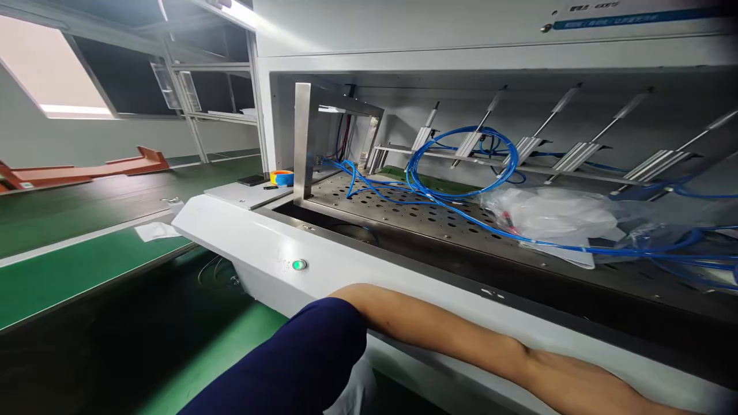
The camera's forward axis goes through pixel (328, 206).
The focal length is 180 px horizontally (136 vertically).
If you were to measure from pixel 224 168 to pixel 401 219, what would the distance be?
6.111ft

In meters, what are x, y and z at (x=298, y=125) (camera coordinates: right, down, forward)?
(-0.071, -0.255, 0.431)

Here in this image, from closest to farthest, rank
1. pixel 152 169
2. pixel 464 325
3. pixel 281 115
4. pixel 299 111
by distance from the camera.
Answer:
pixel 464 325 < pixel 299 111 < pixel 281 115 < pixel 152 169

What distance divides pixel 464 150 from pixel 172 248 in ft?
3.850

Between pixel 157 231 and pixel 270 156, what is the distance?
2.007 ft

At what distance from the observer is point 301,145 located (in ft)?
1.501

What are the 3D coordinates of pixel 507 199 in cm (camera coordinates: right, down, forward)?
(56.0, -3.0, 56.4)

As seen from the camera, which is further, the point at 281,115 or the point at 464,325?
the point at 281,115

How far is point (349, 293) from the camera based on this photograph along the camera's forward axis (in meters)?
0.295

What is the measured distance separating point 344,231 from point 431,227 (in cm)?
50.7

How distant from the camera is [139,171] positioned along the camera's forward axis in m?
1.289

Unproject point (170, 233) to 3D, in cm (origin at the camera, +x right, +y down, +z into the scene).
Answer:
(-61.9, 14.2, 70.9)

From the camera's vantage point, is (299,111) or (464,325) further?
(299,111)

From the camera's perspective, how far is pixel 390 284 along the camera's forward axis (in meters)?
0.335

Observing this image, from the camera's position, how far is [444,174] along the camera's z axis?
1.011 metres

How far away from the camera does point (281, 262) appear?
419 mm

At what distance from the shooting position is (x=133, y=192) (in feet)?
3.282

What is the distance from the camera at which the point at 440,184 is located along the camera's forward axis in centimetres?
78.0

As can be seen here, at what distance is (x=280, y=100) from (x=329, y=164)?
466 mm

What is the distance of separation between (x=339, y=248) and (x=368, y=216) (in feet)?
0.495

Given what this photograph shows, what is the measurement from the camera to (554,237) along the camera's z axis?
0.397 m

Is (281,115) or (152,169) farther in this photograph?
(152,169)

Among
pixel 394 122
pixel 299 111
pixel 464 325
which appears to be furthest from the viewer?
pixel 394 122
